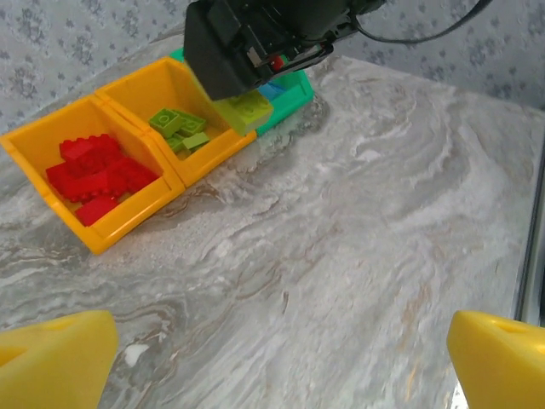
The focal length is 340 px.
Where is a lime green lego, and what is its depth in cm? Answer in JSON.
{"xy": [249, 111], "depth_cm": 26.4}
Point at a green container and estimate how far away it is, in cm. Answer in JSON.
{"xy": [300, 93], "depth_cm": 48.5}
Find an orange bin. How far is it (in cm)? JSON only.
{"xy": [163, 84], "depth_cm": 49.0}
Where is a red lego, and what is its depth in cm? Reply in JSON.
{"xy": [100, 204], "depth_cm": 37.3}
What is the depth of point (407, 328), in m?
0.317
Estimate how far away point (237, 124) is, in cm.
26.3
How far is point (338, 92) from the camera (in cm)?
54.9
